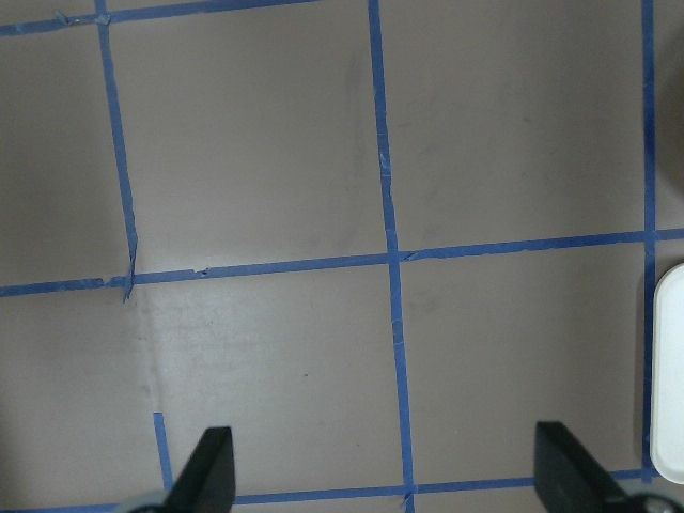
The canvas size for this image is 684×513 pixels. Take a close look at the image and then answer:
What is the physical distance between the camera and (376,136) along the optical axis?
45.2 centimetres

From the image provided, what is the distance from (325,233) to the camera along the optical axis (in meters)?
0.466

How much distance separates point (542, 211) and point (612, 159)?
7.7 cm

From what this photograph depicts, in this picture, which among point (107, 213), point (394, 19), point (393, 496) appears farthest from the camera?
point (393, 496)

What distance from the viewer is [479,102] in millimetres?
445

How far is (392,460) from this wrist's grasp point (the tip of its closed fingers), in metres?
0.373

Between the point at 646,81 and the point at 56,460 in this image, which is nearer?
the point at 646,81

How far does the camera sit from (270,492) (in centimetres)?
50.8

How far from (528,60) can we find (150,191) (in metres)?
0.365

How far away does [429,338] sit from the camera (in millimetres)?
479

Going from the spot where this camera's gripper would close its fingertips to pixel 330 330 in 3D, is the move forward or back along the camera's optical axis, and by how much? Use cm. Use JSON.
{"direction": "forward", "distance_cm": 32.1}

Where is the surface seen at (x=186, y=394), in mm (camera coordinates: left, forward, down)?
(162, 494, 142)

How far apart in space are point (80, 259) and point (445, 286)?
0.351 metres

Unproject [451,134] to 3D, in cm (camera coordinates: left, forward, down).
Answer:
(-9.4, 45.0, -10.8)

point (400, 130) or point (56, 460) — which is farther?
point (56, 460)

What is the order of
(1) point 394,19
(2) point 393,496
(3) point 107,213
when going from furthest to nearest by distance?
(2) point 393,496, (3) point 107,213, (1) point 394,19

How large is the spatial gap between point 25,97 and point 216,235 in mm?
216

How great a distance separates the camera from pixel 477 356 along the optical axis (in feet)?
1.577

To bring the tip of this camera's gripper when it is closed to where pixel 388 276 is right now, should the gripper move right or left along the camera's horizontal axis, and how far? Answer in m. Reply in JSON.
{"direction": "right", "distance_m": 0.027}

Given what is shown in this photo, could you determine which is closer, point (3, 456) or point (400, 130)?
point (400, 130)

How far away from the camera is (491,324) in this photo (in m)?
0.476

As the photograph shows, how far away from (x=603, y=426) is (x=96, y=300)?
0.514 metres

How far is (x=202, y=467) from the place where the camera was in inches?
4.75

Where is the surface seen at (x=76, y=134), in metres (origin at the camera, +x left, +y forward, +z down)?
(0.253, 0.458, -0.111)

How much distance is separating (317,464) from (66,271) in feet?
1.027

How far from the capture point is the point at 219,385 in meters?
0.492

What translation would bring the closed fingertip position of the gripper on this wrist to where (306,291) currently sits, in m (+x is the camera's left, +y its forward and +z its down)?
(0.051, 0.316, -0.023)
